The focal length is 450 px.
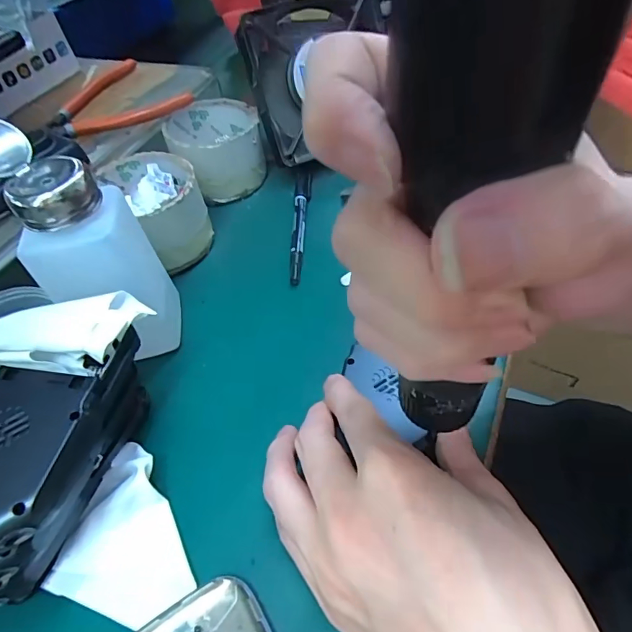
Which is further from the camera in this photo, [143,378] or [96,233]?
[143,378]

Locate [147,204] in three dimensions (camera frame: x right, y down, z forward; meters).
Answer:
(-0.124, -0.082, 0.332)

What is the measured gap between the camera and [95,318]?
22.6cm

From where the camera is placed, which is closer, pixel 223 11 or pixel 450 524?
pixel 450 524

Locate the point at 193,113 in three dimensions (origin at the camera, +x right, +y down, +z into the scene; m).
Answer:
(-0.111, -0.184, 0.410)

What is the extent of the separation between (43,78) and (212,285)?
289mm

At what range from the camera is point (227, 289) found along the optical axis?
0.342 metres

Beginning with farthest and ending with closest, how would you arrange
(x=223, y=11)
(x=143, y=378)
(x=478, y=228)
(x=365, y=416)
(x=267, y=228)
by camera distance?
(x=223, y=11) > (x=267, y=228) > (x=143, y=378) > (x=365, y=416) > (x=478, y=228)

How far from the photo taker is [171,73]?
435 millimetres

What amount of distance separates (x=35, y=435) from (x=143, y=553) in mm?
84

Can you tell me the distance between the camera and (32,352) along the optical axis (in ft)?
0.693

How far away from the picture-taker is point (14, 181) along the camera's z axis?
22.4cm

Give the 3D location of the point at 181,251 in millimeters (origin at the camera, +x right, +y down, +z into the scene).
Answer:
(-99, -48, 336)

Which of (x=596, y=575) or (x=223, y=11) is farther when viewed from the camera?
(x=223, y=11)

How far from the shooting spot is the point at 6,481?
0.180 metres

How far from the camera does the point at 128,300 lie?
24.0 centimetres

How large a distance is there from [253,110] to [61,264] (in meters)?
0.245

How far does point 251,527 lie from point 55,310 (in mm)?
147

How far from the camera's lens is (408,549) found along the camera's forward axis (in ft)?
0.509

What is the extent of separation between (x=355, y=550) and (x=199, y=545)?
0.335 ft

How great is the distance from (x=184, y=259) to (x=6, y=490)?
0.655ft

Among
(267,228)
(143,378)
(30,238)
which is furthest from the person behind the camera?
(267,228)

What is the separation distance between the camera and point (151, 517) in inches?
9.29
